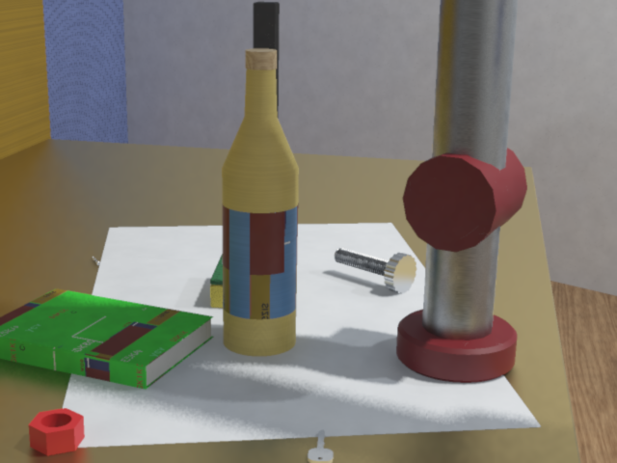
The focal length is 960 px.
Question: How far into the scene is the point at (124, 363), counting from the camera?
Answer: roughly 89.2 centimeters

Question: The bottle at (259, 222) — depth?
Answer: roughly 92.6 centimeters

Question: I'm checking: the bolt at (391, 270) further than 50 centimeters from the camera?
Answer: yes

